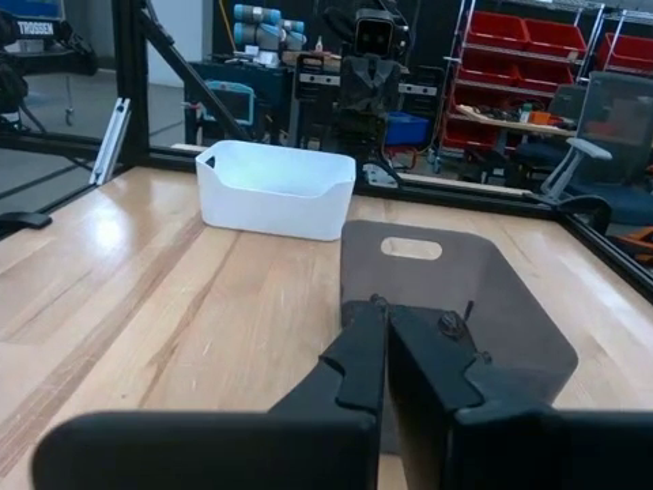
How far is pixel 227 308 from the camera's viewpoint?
0.37 m

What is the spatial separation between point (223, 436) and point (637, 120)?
299.8cm

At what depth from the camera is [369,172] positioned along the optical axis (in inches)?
30.41

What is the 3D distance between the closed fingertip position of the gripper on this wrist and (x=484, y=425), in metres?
0.06

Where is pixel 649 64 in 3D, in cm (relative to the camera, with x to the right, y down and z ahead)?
(263.3, -146.8, 353.9)

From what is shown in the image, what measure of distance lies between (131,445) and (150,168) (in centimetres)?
70.9

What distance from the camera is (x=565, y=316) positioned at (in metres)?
0.45

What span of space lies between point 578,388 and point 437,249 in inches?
7.14

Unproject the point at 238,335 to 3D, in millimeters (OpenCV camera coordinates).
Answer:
(-67, 69, 339)

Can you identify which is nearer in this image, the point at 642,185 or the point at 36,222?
the point at 36,222

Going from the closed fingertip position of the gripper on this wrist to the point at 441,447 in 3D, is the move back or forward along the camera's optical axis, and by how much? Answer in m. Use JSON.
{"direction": "back", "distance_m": 0.046}

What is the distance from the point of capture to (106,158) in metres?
0.66

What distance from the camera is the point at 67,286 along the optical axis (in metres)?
0.37

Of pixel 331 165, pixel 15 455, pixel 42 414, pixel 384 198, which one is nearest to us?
pixel 15 455

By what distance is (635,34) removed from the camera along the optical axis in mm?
3615

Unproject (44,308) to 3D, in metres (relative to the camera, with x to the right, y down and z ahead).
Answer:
(-0.216, 0.049, 0.341)

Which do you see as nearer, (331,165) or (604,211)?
(331,165)

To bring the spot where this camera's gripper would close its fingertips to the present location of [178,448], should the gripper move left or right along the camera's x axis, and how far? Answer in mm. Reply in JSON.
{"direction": "left", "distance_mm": 25}

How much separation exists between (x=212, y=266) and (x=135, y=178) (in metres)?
0.28

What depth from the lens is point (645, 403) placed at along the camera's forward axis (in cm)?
34.4

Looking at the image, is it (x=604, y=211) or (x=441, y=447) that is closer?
(x=441, y=447)

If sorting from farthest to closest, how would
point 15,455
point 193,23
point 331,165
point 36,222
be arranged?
point 193,23
point 331,165
point 36,222
point 15,455

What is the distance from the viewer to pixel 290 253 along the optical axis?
0.47 metres

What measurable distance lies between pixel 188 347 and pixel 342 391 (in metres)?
0.28

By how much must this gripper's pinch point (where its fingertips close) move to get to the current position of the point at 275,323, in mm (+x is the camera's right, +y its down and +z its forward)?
(-53, 44, 249)

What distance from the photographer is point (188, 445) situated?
37 mm

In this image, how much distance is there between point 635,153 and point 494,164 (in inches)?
34.71
